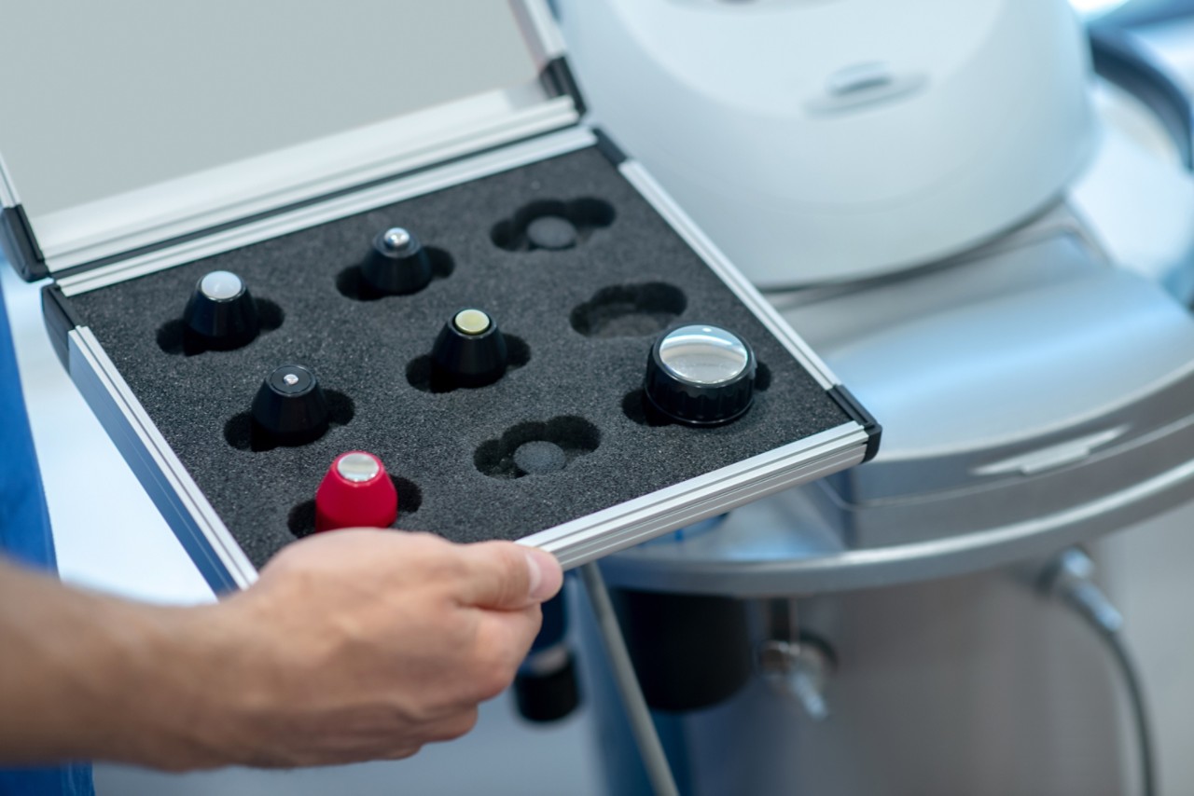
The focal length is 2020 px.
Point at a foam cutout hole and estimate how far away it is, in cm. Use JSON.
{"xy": [404, 509], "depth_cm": 70.4}
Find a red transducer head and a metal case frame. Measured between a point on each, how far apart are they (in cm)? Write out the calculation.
Red transducer head: at (354, 494), depth ≈ 67.1 cm
Metal case frame: at (558, 537), depth ≈ 67.8 cm
Difference across the image ≈ 6.9 cm
Depth difference = 67.8 − 67.1 = 0.7 cm
Total distance = √(difference across the image² + depth difference²) = √(6.9² + 0.7²) = 6.9 cm
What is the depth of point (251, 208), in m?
0.82
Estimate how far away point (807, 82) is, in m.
0.88
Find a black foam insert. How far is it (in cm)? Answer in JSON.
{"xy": [459, 429], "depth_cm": 72.7}
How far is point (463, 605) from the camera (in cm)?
64.6
